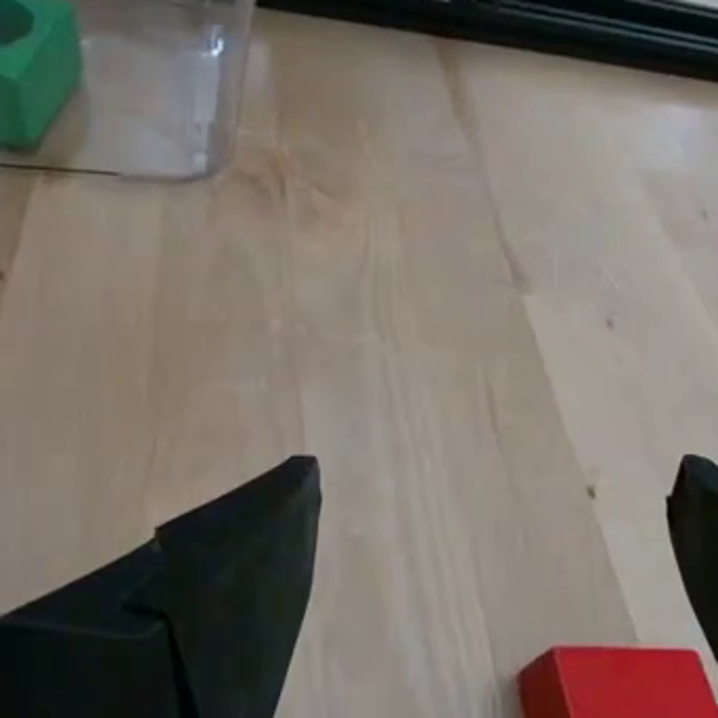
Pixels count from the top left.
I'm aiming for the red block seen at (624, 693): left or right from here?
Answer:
right
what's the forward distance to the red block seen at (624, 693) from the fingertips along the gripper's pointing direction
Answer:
3.8 centimeters
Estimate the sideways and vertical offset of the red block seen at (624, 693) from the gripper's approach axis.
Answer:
3.7 centimeters to the right and 8.5 centimeters down
